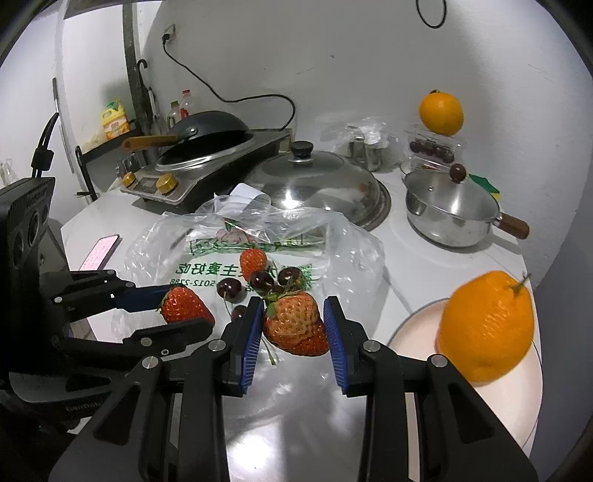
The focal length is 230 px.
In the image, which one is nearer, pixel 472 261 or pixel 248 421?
pixel 248 421

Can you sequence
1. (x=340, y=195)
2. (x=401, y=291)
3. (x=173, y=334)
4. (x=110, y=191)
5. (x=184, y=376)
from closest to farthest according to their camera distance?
(x=184, y=376), (x=173, y=334), (x=401, y=291), (x=340, y=195), (x=110, y=191)

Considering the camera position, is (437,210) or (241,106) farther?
(241,106)

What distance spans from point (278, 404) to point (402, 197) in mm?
407

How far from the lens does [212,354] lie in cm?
7.2

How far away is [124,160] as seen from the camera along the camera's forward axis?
596 mm

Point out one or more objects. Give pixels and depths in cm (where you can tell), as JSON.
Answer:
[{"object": "lidded saucepan", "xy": [450, 211], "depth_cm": 24.4}, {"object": "black wok", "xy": [200, 148], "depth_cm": 50.0}, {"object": "paler strawberry", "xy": [297, 326], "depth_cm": 10.4}, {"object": "orange", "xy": [487, 326]}, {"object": "white plate", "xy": [497, 404]}, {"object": "steel domed lid", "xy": [315, 182], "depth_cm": 34.4}]

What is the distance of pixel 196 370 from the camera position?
0.205ft

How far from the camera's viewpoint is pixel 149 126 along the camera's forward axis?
3.010 ft

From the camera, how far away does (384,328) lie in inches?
8.12

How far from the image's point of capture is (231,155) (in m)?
0.443

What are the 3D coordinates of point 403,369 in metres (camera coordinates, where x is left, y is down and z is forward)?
(-0.040, 0.046, 0.067)

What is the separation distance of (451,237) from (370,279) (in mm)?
166

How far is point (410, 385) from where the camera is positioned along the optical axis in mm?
62

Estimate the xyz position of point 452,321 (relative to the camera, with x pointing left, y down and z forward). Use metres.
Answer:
(-0.120, 0.059, 0.135)

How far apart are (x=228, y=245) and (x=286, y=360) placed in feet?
0.619

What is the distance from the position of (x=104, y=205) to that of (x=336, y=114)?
810mm

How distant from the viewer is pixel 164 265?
294 mm
